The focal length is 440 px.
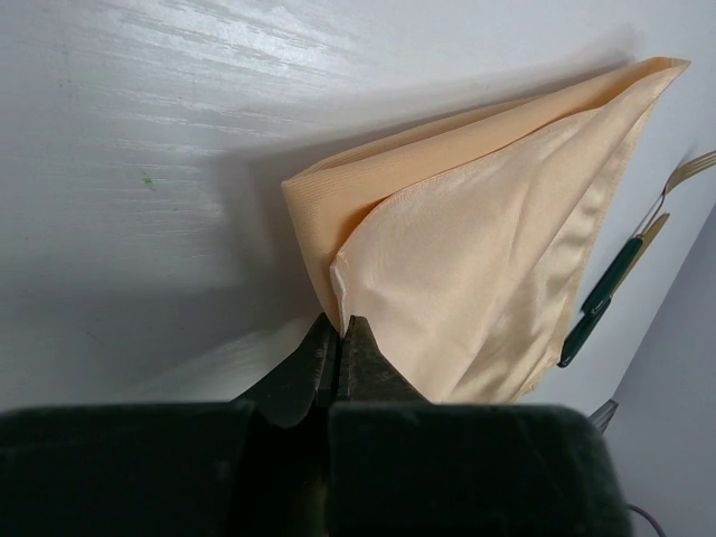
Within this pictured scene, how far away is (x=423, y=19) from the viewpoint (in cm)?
13.4

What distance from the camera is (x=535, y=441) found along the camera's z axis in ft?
0.105

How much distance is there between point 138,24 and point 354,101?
6.1 cm

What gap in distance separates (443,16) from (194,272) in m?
0.111

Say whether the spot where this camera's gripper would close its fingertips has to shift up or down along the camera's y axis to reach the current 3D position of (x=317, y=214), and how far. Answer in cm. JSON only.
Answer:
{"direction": "up", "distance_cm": 3.4}

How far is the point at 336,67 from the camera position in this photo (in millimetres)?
121

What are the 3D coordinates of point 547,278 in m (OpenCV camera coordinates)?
(0.119, 0.002, 0.279)

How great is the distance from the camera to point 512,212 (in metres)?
0.206

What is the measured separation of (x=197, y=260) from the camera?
0.390 ft

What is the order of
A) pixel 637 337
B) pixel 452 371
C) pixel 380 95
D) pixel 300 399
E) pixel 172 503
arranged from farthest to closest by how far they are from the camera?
pixel 637 337 > pixel 452 371 > pixel 380 95 > pixel 300 399 > pixel 172 503

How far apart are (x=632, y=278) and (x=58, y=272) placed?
0.499 meters

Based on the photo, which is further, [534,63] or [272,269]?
[534,63]

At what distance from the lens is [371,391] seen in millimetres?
82

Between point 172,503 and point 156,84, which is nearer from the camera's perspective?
point 172,503

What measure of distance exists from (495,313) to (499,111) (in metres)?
0.110

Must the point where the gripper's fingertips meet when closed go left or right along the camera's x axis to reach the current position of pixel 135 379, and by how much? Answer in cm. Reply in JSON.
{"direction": "left", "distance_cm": 5.8}

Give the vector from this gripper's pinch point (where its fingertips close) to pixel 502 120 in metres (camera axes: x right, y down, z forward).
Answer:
(0.063, -0.078, 0.025)

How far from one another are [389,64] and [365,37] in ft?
0.042

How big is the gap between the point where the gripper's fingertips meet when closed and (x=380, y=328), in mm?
29

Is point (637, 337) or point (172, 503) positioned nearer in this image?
point (172, 503)

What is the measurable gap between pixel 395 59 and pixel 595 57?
0.137 metres

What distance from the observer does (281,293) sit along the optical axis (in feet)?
0.474

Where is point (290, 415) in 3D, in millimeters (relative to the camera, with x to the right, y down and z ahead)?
(-11, 22, 67)

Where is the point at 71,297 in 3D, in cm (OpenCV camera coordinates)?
(-6.8, 0.5, 10.2)

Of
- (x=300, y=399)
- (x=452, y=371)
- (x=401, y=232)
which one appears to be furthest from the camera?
(x=452, y=371)

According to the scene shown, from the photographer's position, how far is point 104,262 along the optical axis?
10.3cm

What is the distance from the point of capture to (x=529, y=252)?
0.236m
